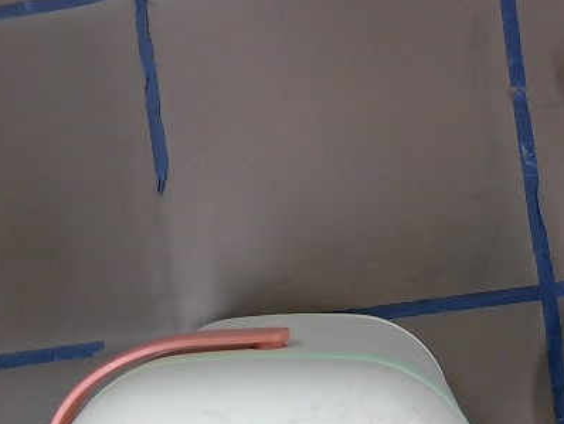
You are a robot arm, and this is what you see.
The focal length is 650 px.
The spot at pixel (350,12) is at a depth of 433 mm.
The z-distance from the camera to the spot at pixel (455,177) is 423 mm.
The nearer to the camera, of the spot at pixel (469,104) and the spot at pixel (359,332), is the spot at pixel (359,332).
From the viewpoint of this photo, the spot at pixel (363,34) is 432 mm away.
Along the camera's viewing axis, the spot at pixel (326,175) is 437 mm out.
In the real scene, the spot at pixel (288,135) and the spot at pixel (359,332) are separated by 153 mm, point to point.
